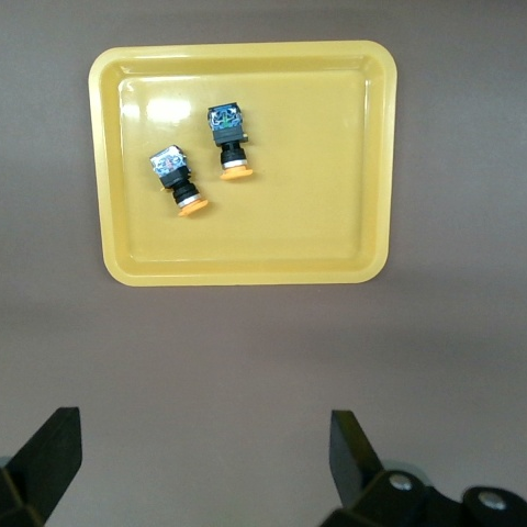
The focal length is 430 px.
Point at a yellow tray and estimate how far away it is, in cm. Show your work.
Pixel: (246, 270)
Opposite edges: (96, 166), (393, 161)
Apparent size = √((393 − 96)² + (166 − 161)²) = 297 px
Actual size ≈ 33.6 cm
Distance = focal length × actual size ÷ apparent size = 430 × 33.6 ÷ 297 = 48.6 cm
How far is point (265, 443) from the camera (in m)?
0.576
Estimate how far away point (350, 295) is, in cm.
53.0
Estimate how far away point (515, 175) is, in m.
0.494
